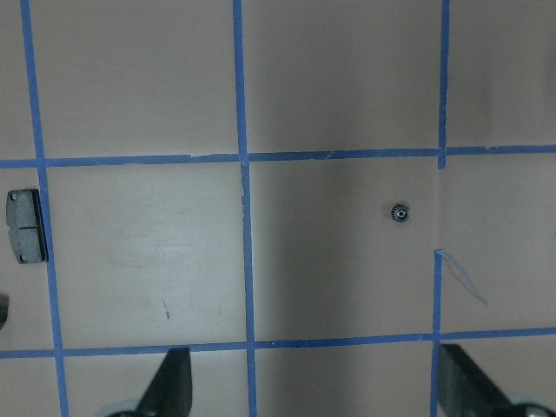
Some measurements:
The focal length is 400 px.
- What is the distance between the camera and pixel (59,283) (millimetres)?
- 393 millimetres
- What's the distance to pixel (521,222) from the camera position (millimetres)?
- 396 millimetres
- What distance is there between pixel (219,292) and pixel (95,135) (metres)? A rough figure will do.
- 0.19 metres
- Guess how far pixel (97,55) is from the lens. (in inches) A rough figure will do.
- 14 inches
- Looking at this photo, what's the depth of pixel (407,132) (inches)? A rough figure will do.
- 15 inches
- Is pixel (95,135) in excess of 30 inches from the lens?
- No
